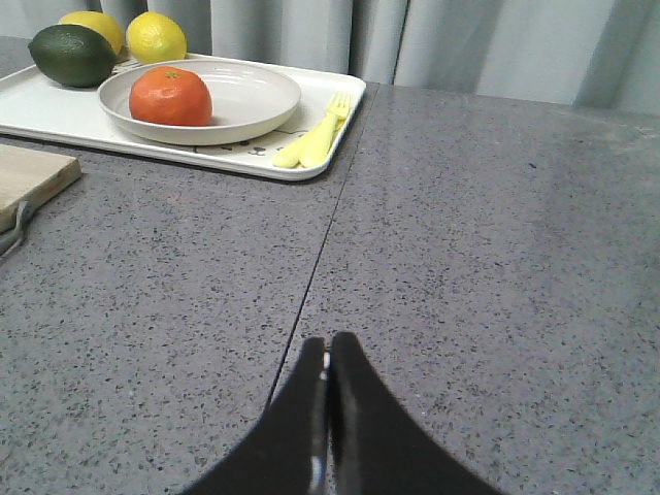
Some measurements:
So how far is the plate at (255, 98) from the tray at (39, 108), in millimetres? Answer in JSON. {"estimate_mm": 221}
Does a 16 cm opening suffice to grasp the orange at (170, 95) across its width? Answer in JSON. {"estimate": true}
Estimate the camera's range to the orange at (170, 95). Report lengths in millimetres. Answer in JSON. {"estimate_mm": 444}
